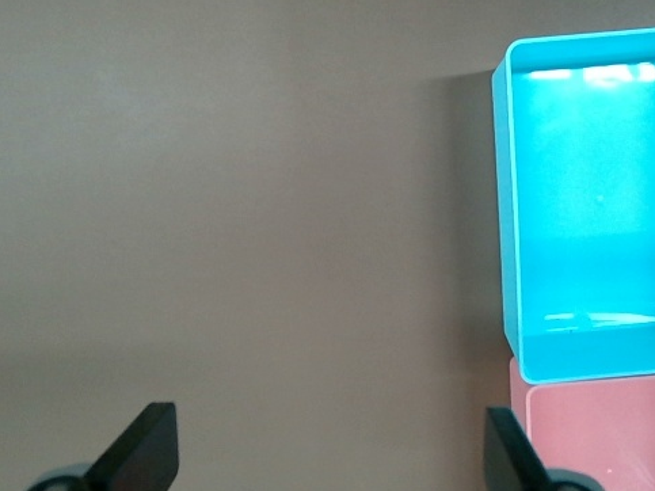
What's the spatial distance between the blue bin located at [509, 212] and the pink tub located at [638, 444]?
Just about 339 mm.
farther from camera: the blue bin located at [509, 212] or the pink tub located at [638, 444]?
I think the pink tub.
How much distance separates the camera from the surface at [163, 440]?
Somewhere near 147 mm.
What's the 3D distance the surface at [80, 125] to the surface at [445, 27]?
That's roughly 406 mm.
